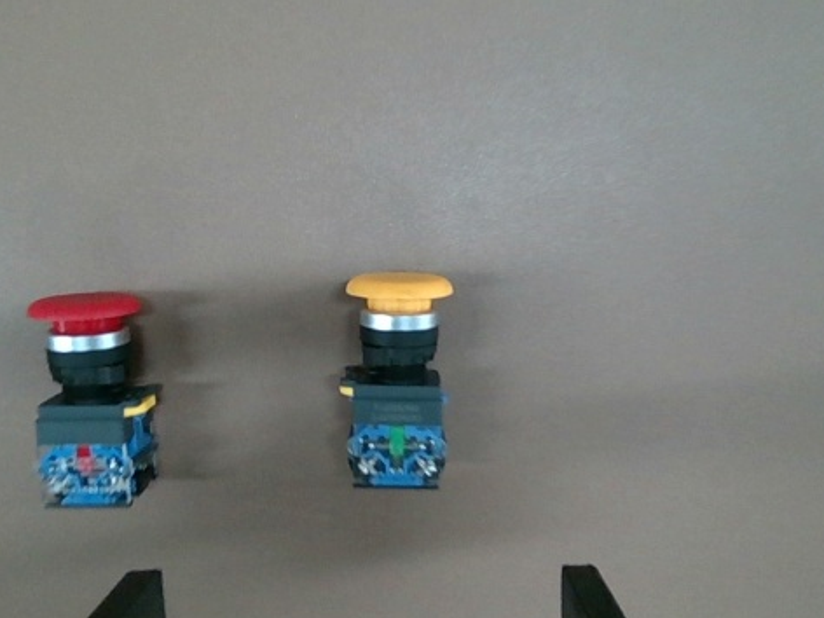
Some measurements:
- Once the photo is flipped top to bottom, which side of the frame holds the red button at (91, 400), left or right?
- left
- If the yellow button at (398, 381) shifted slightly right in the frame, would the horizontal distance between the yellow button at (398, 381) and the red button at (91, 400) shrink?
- no
